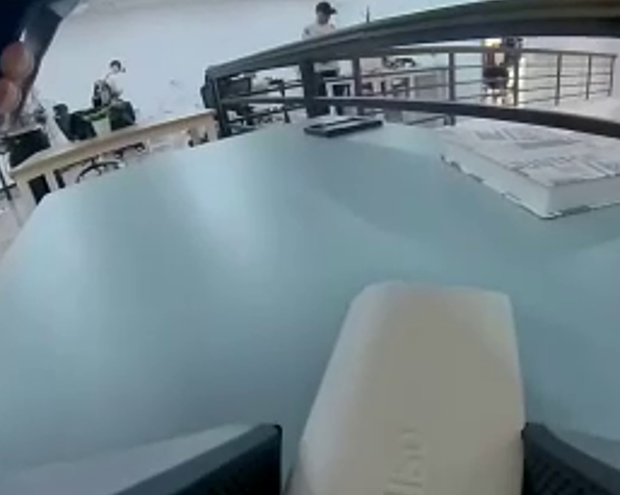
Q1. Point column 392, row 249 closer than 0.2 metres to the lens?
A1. no

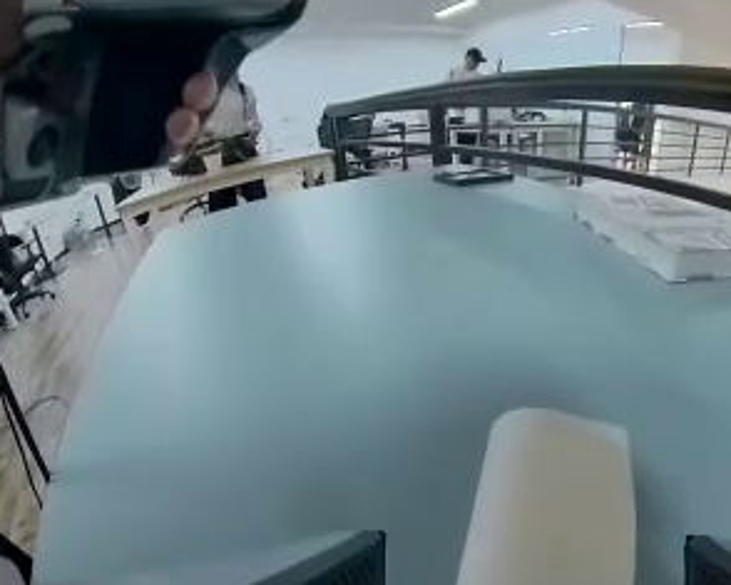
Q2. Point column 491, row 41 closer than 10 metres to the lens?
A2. yes

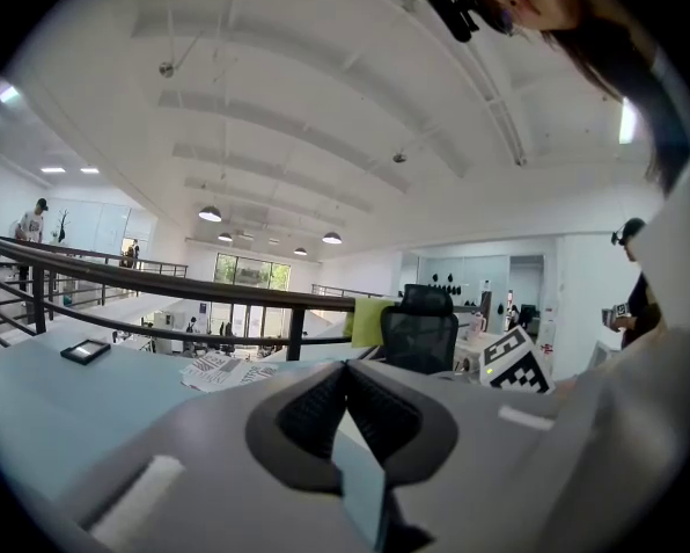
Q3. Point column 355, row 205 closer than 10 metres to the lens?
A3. yes

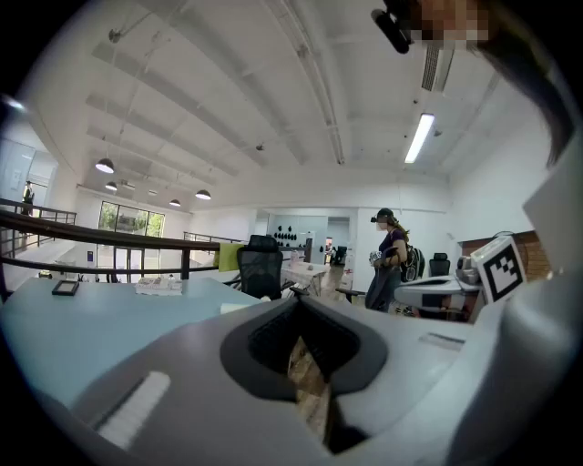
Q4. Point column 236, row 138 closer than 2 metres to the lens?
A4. no

